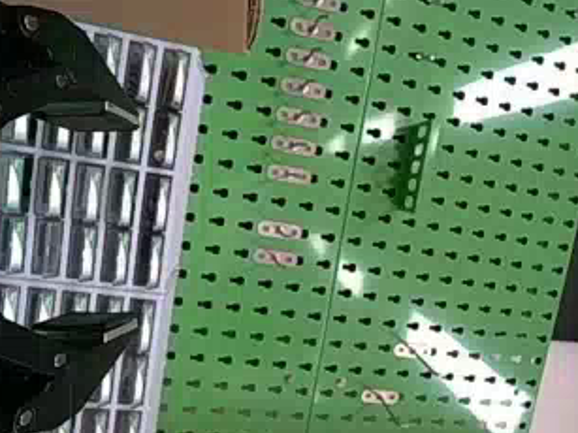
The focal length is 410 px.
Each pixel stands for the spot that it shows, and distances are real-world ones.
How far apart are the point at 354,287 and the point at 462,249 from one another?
0.740 feet

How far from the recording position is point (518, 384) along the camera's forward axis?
0.829 m

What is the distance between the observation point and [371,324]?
2.525 feet

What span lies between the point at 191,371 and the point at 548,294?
2.401ft

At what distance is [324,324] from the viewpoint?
759 millimetres

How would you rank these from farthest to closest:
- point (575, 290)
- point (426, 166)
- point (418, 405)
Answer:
point (575, 290) > point (418, 405) > point (426, 166)

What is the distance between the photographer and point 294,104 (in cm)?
71.3

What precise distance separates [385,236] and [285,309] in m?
0.229

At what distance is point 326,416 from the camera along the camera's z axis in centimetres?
78.6

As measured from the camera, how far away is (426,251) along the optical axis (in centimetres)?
77.9

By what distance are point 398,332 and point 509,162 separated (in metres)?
0.397

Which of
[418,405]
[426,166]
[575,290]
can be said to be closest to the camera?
[426,166]

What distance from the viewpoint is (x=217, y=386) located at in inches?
29.66

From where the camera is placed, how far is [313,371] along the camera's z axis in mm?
768

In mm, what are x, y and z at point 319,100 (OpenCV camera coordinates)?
(54, -204, 719)

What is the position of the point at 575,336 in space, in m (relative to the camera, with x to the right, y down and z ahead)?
(1.093, 0.458, 1.472)

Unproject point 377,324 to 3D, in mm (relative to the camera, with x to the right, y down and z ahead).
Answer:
(171, 209, 772)

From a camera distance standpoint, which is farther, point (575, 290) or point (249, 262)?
point (575, 290)

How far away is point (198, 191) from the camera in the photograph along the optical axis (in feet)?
2.302

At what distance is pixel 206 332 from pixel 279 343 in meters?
0.135

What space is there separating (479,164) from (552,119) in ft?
0.599

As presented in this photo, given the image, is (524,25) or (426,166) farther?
(524,25)

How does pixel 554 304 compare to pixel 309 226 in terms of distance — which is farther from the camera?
pixel 554 304
